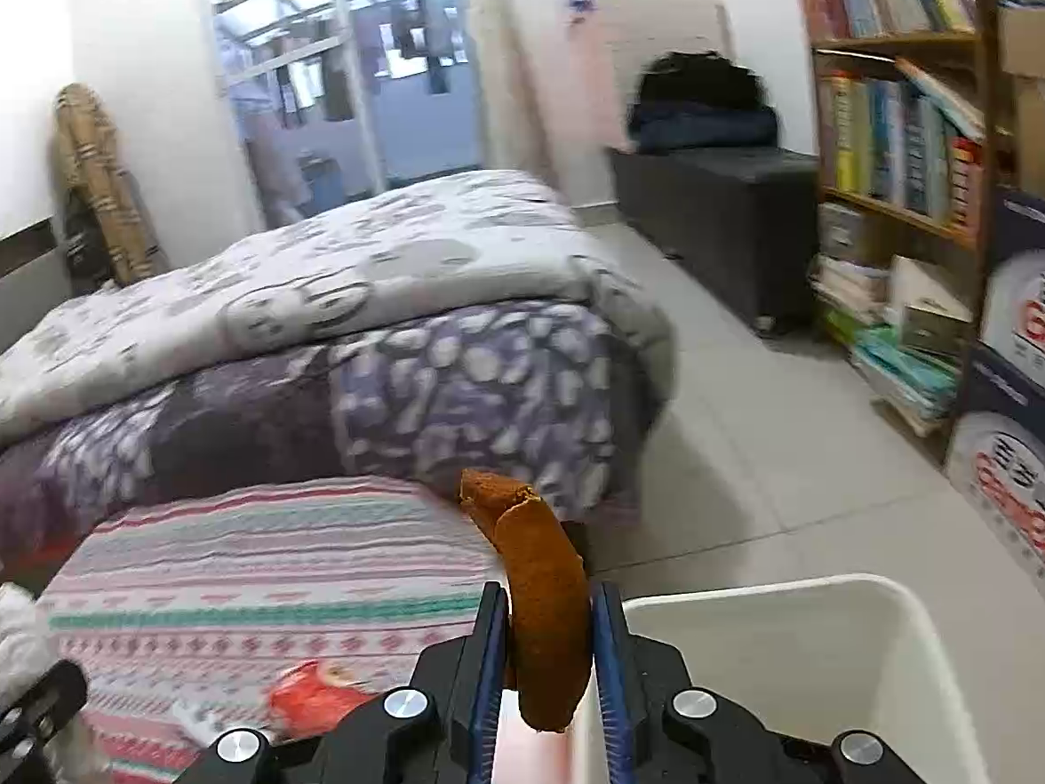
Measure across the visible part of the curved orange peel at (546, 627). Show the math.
Physical size ≈ 5.7 cm
Edges: (508, 477), (570, 722)
Size in pixels = √((570 − 508)² + (722 − 477)²) = 253 px
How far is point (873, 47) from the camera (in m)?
0.612
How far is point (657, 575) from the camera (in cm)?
70.8
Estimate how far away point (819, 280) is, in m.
1.027
